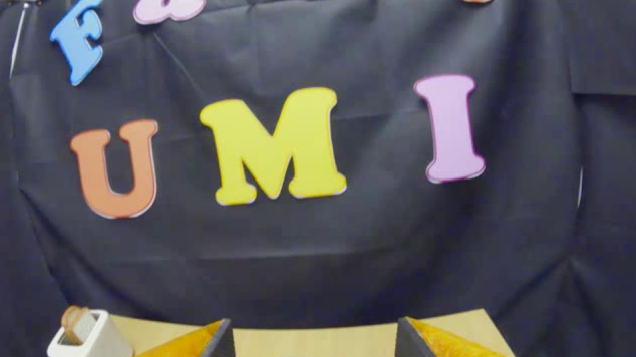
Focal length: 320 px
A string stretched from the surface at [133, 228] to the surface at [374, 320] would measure 771 mm.
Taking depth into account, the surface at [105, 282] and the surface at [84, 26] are 1001 mm apart.
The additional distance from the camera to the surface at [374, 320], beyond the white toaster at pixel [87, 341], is 406 mm.
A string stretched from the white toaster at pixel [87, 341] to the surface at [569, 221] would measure 1307 mm.
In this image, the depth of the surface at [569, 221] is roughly 761 mm.
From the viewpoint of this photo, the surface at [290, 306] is 840 mm away.
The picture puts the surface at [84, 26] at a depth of 757 mm.
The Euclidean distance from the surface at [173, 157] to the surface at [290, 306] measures 571 mm.
